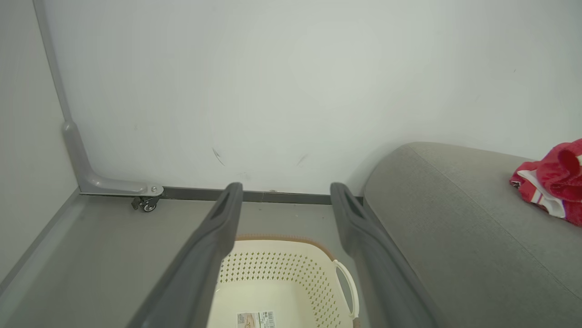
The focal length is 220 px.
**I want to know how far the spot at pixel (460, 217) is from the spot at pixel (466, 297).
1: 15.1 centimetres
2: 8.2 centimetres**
1

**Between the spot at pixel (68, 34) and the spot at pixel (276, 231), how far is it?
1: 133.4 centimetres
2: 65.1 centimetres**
2

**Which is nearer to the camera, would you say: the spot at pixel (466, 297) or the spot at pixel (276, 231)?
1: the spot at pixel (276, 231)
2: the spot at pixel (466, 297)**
2

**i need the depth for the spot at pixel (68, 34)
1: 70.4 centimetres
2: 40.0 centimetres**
2

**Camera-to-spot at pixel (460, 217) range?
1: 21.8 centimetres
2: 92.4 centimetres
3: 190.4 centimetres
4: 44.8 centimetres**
4

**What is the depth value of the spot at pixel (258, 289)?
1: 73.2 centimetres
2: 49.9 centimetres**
2

